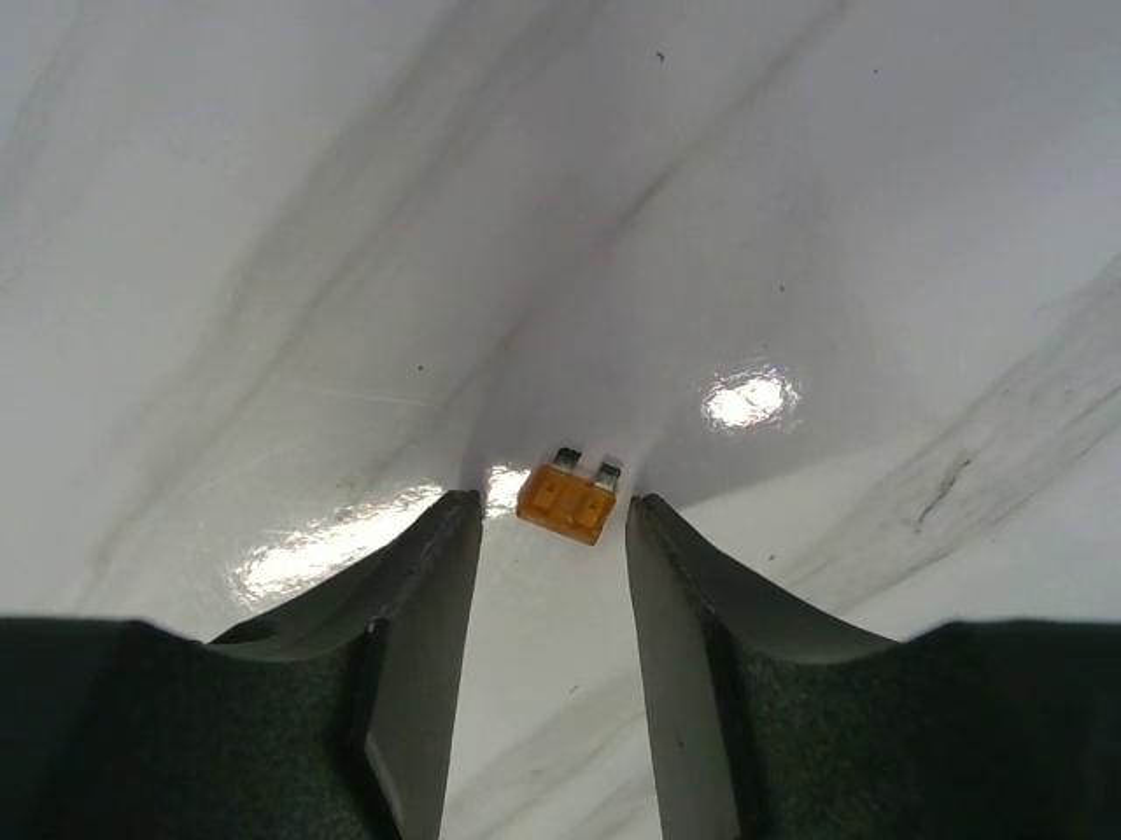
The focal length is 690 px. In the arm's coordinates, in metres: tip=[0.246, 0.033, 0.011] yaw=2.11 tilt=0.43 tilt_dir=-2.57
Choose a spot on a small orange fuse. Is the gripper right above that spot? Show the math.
Small orange fuse: at (566, 503)
Going straight down, the gripper lands at: (539, 507)
Offset right in the image: about 0.006 m
Offset up in the image: about 0.002 m
Image right, in the arm's axes = (cos(yaw), sin(yaw)) = (cos(2.11), sin(2.11)) = (-0.513, 0.858)
Image up, in the arm's axes = (-sin(yaw), cos(yaw)) = (-0.858, -0.513)
Move = offset right * image right + offset up * image up = 0.006 * (-0.513, 0.858) + 0.002 * (-0.858, -0.513) = (-0.005, 0.004) m
New position = tip + move = (0.246, 0.033) + (-0.005, 0.004) = (0.241, 0.037) m
Distance to move = sqrt((-0.005)^2 + 0.004^2) = 0.006 m
Lined up (within 0.02 m)? 0.006 < 0.02, so yes
